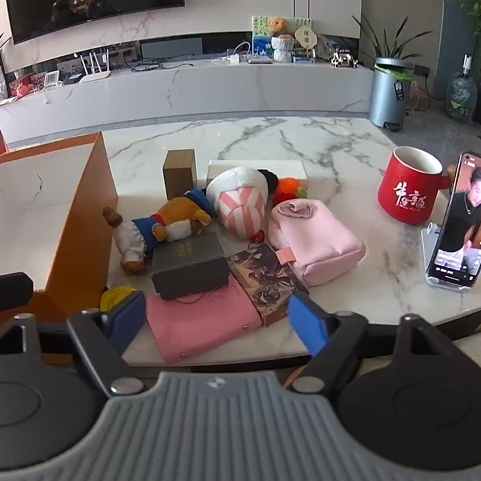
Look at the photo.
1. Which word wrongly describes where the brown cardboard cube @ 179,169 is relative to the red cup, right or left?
right
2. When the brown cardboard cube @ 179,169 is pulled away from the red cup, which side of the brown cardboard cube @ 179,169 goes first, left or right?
left
